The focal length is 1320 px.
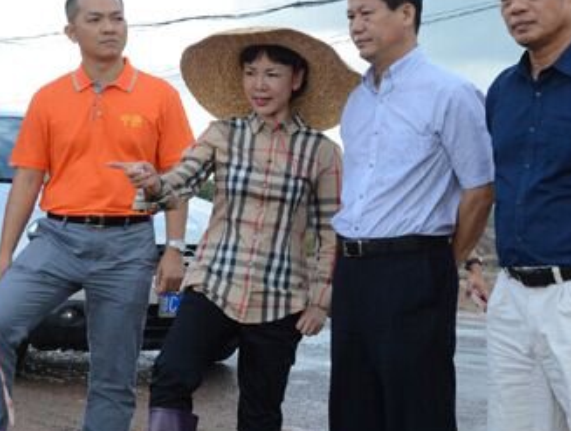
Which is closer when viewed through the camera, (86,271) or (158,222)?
(86,271)

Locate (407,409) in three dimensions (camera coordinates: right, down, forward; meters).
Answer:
(0.42, 0.67, 4.57)

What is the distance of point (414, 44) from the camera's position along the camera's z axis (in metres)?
4.65

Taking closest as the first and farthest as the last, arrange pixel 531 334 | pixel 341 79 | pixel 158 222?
pixel 531 334 → pixel 341 79 → pixel 158 222

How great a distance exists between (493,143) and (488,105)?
154 millimetres

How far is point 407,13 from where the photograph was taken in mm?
4569

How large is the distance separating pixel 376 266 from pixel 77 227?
1305 mm

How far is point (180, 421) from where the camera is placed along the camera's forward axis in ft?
16.0

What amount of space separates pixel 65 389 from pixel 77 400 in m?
0.37

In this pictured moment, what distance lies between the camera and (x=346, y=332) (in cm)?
464

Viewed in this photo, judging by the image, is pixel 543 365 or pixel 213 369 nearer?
pixel 543 365

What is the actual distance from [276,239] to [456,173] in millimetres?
747

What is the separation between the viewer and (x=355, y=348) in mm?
4636

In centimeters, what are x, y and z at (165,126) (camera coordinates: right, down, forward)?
(-48, -35, 525)

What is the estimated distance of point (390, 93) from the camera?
458cm

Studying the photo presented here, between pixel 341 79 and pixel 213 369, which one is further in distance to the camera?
pixel 213 369

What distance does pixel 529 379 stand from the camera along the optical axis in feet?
14.0

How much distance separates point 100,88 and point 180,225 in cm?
63

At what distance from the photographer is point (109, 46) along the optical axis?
5.11 m

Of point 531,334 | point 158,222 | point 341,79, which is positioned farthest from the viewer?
point 158,222

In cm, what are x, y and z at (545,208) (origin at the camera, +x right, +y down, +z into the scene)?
(82, -2, 414)

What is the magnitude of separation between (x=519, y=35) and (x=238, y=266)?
1.35 metres

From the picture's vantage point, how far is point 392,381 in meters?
4.56
